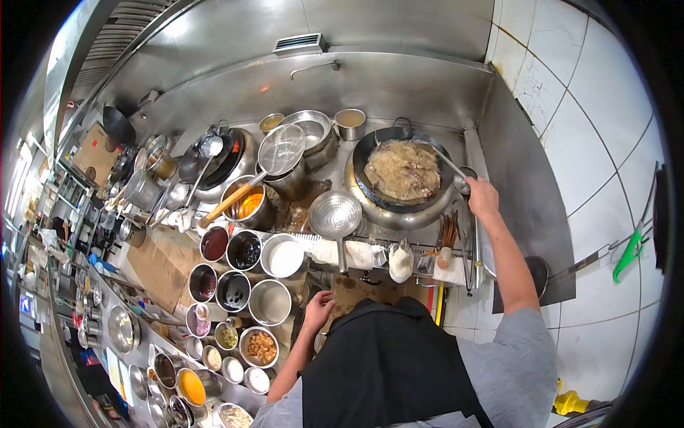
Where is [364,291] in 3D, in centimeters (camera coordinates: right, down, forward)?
(18.9, 50.1, 144.5)

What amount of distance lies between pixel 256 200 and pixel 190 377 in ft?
2.804

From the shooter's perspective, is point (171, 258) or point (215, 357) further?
point (171, 258)

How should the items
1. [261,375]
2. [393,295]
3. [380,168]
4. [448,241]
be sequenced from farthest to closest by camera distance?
1. [393,295]
2. [380,168]
3. [448,241]
4. [261,375]

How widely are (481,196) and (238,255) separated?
0.913m

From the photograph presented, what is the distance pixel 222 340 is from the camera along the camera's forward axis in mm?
718

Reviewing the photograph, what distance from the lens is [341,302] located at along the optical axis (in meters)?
1.431

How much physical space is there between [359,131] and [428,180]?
0.505 meters

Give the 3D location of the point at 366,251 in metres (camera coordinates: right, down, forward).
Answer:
(0.117, 0.127, 0.839)

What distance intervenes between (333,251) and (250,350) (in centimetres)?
54.3

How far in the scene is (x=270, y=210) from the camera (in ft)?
3.225

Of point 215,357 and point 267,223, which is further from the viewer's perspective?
point 267,223

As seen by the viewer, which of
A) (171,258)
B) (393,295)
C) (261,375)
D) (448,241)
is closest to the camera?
(261,375)

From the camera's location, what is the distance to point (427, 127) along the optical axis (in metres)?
1.118

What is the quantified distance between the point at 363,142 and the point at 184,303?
6.325ft

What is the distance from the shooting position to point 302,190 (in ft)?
3.398

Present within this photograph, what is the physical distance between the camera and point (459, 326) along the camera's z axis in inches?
37.61

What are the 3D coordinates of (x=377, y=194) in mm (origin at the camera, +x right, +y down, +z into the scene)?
(164, -97, 878)

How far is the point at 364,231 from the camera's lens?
961 mm

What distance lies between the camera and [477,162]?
925 mm

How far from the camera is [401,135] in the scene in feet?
3.042

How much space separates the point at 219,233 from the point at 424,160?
3.118ft

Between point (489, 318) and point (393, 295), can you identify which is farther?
point (393, 295)
